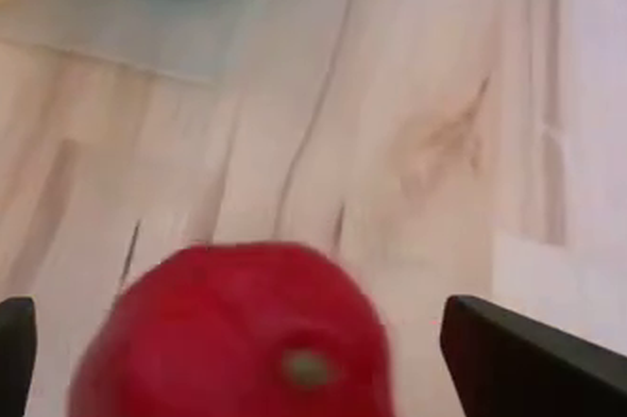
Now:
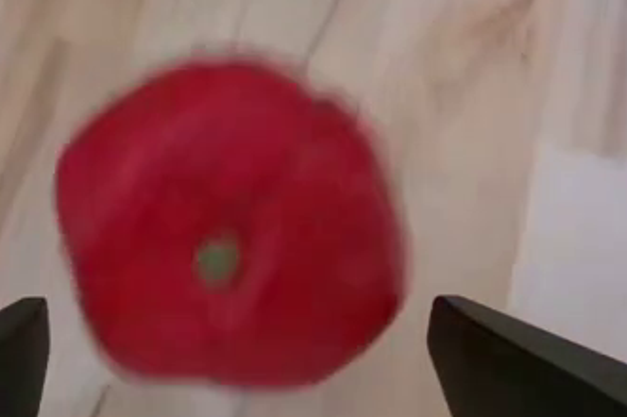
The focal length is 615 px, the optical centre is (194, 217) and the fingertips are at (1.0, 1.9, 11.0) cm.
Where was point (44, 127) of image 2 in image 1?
[57, 219]
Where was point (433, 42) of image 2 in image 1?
[400, 149]
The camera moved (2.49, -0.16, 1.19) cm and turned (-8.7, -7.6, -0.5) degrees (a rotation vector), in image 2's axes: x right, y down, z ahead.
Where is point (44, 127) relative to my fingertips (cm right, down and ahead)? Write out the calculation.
In image 1: (57, 219)
Lens distortion: small
With the camera's turn undone = (57, 219) rotated by (8.7, 7.6, 0.5) degrees = (140, 125)
Shift in x = 140 - 44 = 96 px
Pixels from centre = 140 - 194 = -54 px
Depth = (focal length * move right - pixels from centre * move ahead) / shift = (615 * 2.49 - (-54) * 1.19) / 96 = (1531.35 - (-64.26)) / 96 = 1595.61 / 96 = 16.6 cm
Right of the camera = (x - centre x) * depth / focal length = (44 - 194) * 16.6 / 615 = -4.0 cm
Down from the camera = (y - centre y) * depth / focal length = (127 - 217) * 16.6 / 615 = -2.4 cm
From the fingertips = (right, down, depth) - fingertips = (-4.0, -2.4, 16.6) - (1.0, 1.9, 11.0) = (-5.0, -4.3, 5.6) cm
Would closing now pinch that exact spot? no
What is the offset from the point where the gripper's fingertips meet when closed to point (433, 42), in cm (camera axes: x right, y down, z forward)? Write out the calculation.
In image 1: (400, 149)
Lens distortion: small
With the camera's turn undone = (400, 149) rotated by (8.7, 7.6, 0.5) degrees = (505, 48)
Shift in x = 505 - 433 = 72 px
Pixels from centre = 505 - 194 = 311 px
Depth = (focal length * move right - pixels from centre * move ahead) / shift = (615 * 2.49 - 311 * 1.19) / 72 = (1531.35 - 370.09) / 72 = 1161.26 / 72 = 16.1 cm
Right of the camera = (x - centre x) * depth / focal length = (433 - 194) * 16.1 / 615 = 6.3 cm
Down from the camera = (y - centre y) * depth / focal length = (42 - 217) * 16.1 / 615 = -4.6 cm
From the fingertips = (right, down, depth) - fingertips = (6.3, -4.6, 16.1) - (1.0, 1.9, 11.0) = (5.3, -6.5, 5.1) cm
Would closing now pinch that exact spot? no
